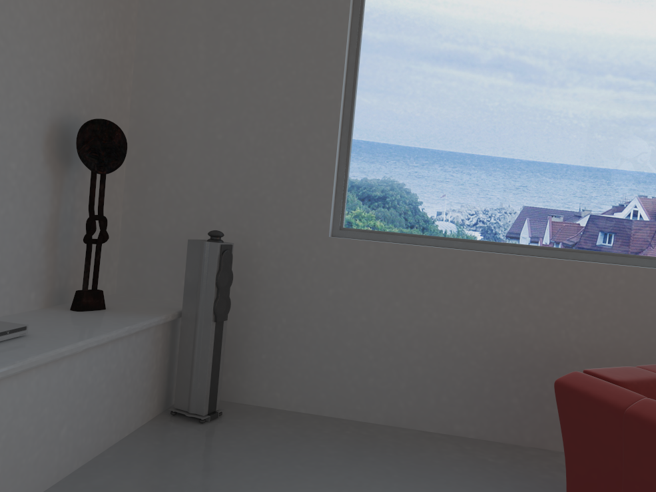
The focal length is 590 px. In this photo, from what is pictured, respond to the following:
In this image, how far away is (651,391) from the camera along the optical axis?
2.63 meters

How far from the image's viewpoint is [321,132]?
12.9 feet

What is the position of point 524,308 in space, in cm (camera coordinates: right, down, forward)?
(124, 39, 372)

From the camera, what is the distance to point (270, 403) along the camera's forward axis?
4036 millimetres

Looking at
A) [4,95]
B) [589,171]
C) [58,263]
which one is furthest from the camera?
[589,171]

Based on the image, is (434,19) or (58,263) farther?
(434,19)

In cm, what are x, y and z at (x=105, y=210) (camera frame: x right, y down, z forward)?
(-150, -24, 398)

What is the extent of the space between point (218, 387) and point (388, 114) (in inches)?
82.9

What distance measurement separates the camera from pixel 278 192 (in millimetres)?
3986

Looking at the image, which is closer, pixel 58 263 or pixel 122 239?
pixel 58 263

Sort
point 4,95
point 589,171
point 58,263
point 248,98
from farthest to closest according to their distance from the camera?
point 248,98 → point 589,171 → point 58,263 → point 4,95

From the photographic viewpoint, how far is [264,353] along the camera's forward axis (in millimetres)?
4031

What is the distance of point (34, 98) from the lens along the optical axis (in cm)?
319

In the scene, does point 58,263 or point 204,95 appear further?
point 204,95

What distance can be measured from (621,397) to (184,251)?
112 inches

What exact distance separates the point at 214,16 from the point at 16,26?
4.55 feet

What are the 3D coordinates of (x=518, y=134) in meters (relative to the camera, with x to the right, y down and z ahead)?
(1.24, -0.73, 3.83)

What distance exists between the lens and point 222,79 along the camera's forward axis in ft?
13.2

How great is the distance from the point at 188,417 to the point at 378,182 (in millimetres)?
1956

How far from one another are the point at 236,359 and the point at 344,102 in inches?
74.8

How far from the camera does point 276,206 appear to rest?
399cm

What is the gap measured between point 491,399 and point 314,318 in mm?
1257

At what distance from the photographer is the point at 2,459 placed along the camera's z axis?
7.67 feet
